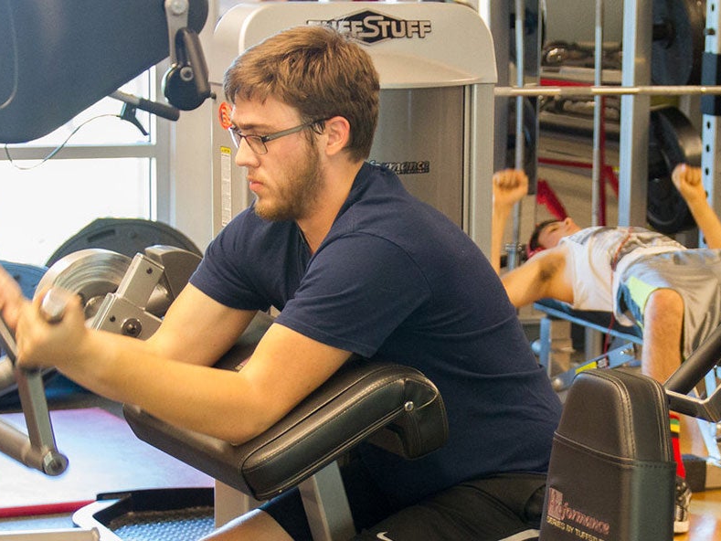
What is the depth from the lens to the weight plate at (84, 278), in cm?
215.6
